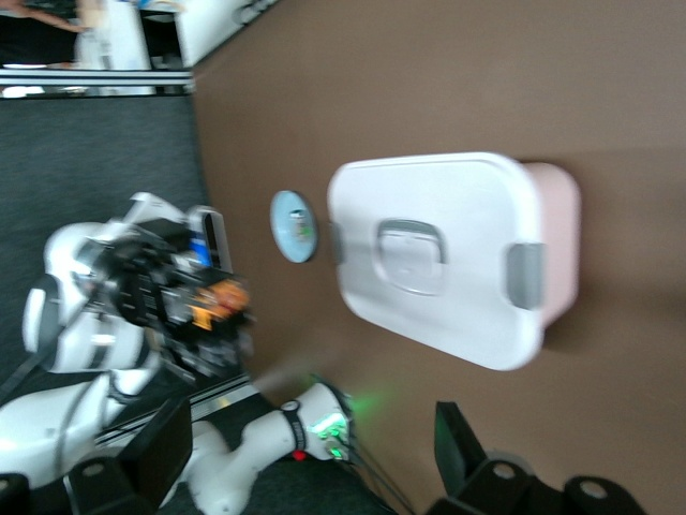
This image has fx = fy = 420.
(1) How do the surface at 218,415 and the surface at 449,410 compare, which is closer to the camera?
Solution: The surface at 449,410
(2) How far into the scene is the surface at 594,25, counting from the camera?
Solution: 43.5 cm
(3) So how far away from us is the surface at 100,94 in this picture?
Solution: 134.9 cm
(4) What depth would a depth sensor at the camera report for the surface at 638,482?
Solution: 50.9 cm
